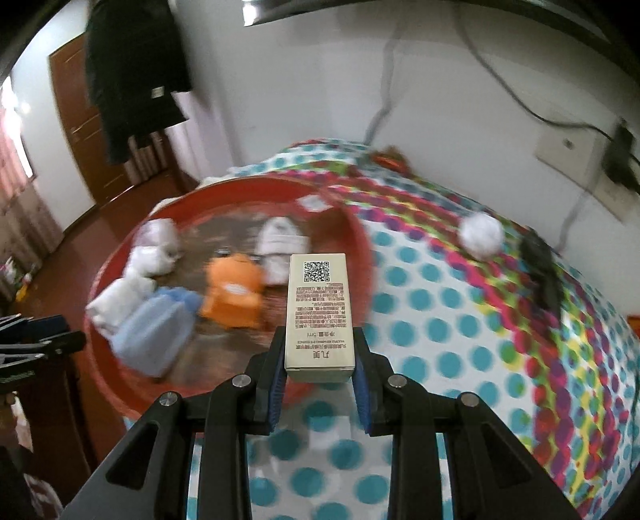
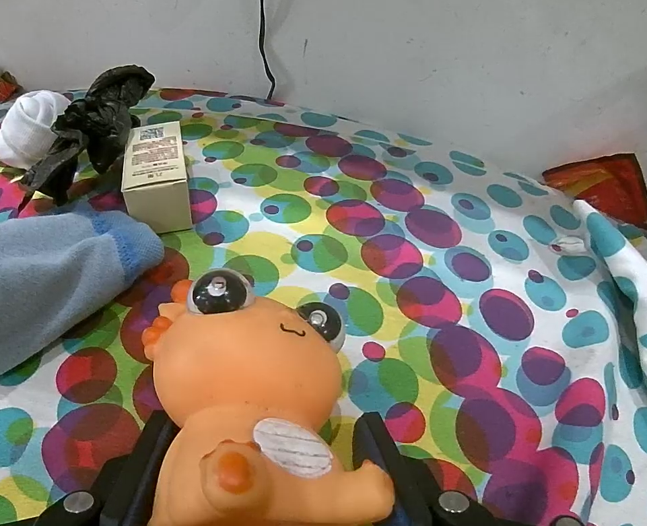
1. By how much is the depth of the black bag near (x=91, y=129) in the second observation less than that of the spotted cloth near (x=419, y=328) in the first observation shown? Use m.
0.038 meters
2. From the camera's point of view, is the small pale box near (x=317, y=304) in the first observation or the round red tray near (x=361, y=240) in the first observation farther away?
the round red tray
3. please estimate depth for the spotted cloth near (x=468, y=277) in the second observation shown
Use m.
around 0.181 meters
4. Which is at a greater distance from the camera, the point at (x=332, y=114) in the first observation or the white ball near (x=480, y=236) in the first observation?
the point at (x=332, y=114) in the first observation
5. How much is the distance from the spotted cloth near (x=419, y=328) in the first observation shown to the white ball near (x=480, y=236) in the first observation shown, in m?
around 0.126 meters
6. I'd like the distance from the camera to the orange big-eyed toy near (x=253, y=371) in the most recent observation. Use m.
around 0.091 meters
